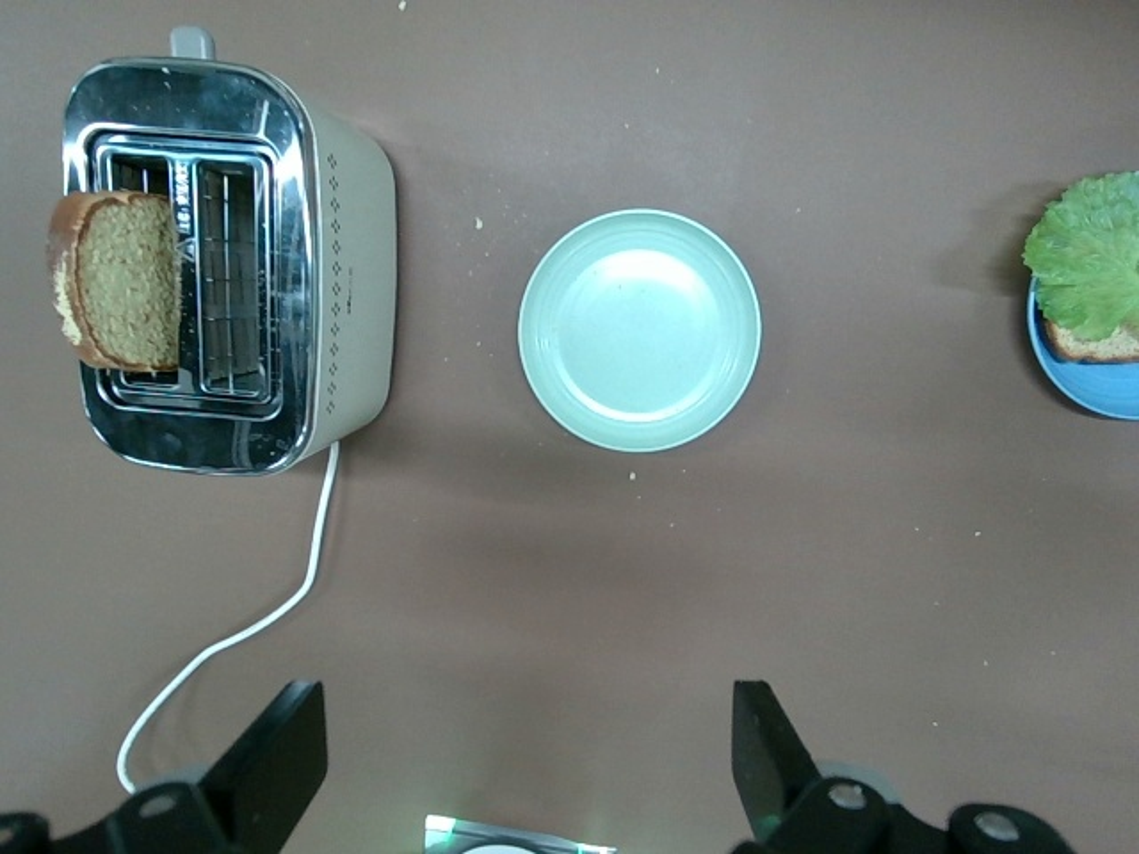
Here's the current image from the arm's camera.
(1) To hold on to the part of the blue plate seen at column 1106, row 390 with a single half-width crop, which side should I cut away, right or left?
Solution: left
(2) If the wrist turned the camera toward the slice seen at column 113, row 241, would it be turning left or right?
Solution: left
